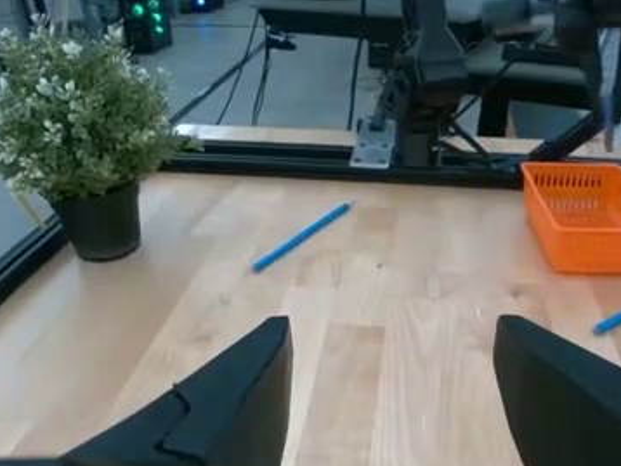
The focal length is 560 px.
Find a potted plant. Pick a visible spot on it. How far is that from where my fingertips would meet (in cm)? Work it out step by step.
Where the fingertips would meet: at (399, 345), depth ≈ 11.0 cm
Potted plant: at (71, 106), depth ≈ 44.1 cm
Ahead = object depth - fingertip depth = 44.1 - 11.0 = 33.1 cm
Right of the fingertips ≈ -22.8 cm
Down from the fingertips ≈ -13.1 cm
Distance = √(ahead² + right² + down²) = √(33.1² + (-22.8)² + (-13.1)²) = 42.3 cm
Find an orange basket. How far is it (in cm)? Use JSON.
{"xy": [618, 245], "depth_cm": 52.1}
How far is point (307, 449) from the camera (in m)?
0.370
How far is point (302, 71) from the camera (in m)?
3.548
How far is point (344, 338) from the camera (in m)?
0.464
